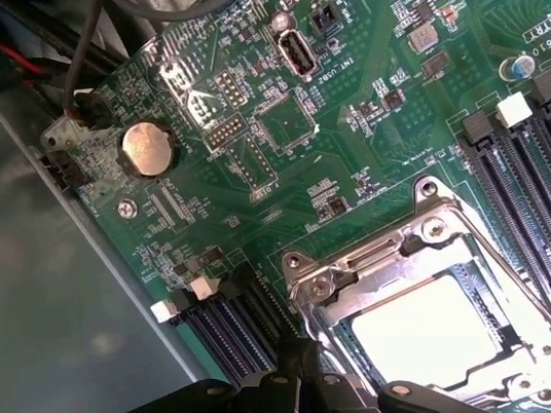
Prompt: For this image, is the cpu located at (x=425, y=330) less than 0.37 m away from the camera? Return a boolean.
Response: true

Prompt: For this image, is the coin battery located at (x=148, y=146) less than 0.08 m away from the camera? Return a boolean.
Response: false

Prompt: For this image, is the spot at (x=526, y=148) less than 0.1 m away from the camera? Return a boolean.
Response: false

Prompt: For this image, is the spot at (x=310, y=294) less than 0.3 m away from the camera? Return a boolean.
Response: true

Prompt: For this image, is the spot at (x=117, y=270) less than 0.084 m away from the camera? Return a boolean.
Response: false

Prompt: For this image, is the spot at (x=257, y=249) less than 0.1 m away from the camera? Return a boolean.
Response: false

